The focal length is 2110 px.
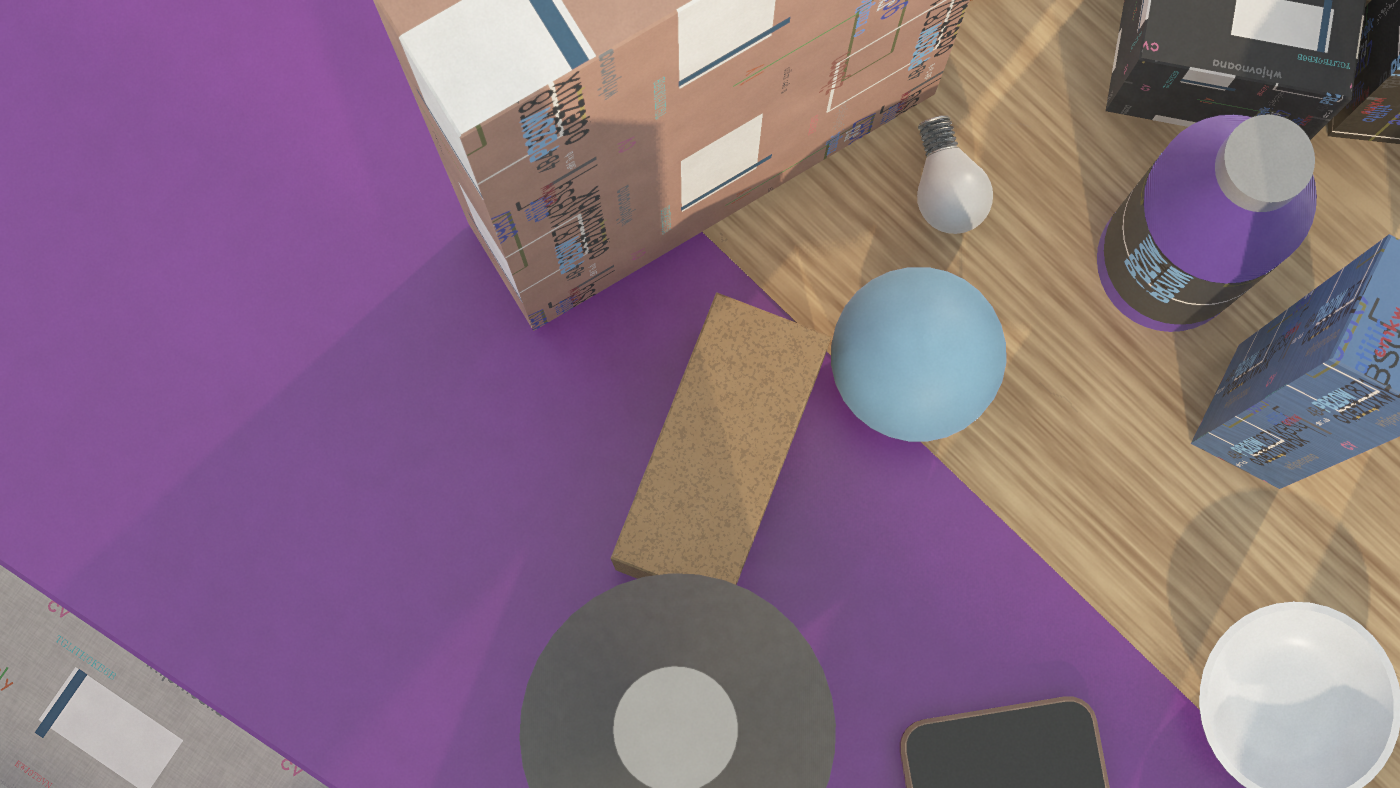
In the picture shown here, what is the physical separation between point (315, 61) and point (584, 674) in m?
0.387

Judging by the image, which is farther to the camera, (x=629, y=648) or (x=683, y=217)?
(x=683, y=217)

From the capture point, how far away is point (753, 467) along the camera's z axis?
0.779m

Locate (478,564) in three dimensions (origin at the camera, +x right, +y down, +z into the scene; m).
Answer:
(-0.087, 0.067, 0.827)

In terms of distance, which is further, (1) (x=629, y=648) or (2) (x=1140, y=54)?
(2) (x=1140, y=54)

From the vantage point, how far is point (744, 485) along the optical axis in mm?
778

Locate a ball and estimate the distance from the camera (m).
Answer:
[918, 354], 0.773 m

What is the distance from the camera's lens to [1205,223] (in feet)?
2.384

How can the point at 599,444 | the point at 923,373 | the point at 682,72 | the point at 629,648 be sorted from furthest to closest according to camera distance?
the point at 599,444 > the point at 923,373 > the point at 682,72 > the point at 629,648

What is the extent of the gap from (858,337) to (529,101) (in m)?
0.239

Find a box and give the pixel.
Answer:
[1315,378]

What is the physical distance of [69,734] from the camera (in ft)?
5.026

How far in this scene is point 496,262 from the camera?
805 mm

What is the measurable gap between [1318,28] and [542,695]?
41.4 cm

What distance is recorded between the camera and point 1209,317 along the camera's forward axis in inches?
32.46

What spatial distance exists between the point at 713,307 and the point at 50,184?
27.9cm

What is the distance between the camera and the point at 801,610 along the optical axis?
825 mm

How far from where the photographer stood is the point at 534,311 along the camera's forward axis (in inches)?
31.91

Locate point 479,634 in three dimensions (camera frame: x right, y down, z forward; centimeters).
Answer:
(-8.6, 9.4, 82.3)
